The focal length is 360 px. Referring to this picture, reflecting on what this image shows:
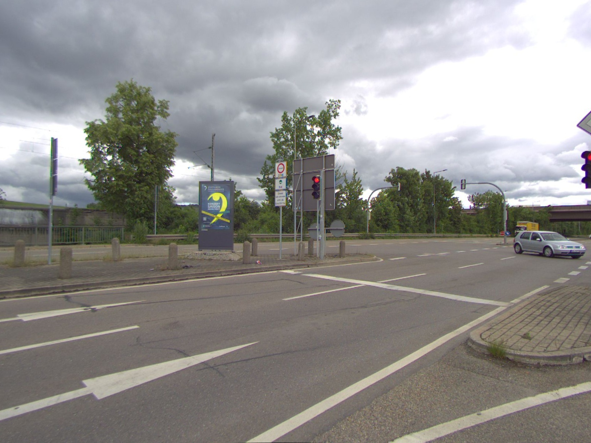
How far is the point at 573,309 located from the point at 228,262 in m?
8.62

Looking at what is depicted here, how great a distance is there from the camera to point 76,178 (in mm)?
24342

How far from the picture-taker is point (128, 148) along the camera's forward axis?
22.8 m

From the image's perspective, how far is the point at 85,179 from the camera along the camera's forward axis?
2340 cm

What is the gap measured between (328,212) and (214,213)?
2828 cm

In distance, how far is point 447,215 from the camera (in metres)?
72.2

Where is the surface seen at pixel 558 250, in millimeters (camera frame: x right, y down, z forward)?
(14745, 1567, 20952)

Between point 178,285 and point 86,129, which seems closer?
point 178,285

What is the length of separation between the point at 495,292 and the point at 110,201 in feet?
75.9

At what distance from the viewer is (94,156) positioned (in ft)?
73.3

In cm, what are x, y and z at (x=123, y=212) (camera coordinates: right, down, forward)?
(-1137, -57, 2363)

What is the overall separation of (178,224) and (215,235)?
12.2 m

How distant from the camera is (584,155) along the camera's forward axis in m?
9.15

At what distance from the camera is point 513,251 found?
73.1 ft

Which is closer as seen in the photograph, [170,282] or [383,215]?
[170,282]

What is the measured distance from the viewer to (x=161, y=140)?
23321 millimetres

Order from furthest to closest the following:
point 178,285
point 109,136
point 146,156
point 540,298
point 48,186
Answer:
point 146,156 > point 109,136 > point 48,186 > point 178,285 > point 540,298

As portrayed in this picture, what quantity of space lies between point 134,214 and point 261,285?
60.1ft

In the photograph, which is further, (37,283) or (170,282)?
(170,282)

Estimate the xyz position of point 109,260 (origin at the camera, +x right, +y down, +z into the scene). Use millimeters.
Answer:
(-5986, 1205, 11444)

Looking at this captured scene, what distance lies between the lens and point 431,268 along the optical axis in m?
12.5

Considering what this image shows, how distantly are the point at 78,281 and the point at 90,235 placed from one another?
14453mm

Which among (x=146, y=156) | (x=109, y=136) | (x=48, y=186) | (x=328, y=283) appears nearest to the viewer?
(x=328, y=283)
